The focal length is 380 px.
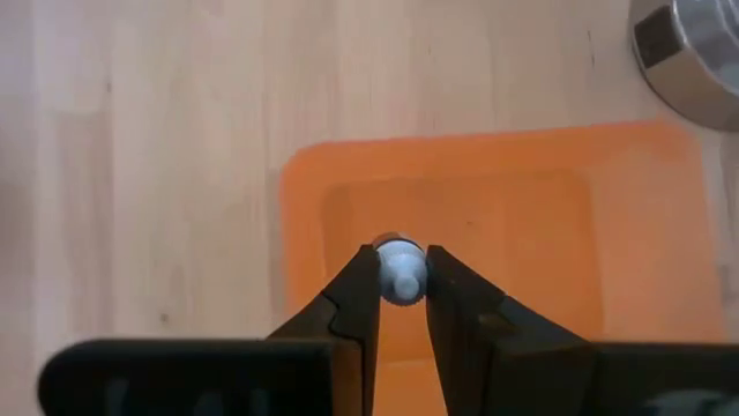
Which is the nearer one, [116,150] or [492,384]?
[492,384]

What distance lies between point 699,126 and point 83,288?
38.7cm

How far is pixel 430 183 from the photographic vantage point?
0.739ft

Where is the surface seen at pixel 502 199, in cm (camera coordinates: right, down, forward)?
(8.1, -0.6, 22.6)

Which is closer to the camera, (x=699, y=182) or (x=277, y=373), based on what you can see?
(x=277, y=373)

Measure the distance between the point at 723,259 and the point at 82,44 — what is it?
1.356 feet

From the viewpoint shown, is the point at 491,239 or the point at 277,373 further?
the point at 491,239

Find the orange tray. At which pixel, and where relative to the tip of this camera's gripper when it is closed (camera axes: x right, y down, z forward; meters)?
[521, 231], offset (0.081, -0.005, 0.116)

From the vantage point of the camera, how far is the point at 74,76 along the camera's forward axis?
22.5 centimetres

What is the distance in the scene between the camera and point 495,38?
23.2 centimetres

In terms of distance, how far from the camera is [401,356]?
8.62 inches

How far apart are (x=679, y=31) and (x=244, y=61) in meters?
0.25

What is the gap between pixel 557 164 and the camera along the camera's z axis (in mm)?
228

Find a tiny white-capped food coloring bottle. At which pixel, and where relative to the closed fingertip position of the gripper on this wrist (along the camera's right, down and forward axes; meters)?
[400,275], offset (-0.002, 0.000, -0.004)

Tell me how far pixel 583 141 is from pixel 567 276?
83 mm

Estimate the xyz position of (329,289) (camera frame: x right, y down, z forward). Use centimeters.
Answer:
(-0.8, 1.7, 7.8)

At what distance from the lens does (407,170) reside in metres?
0.23

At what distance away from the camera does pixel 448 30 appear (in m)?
0.23

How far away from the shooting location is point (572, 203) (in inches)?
8.91
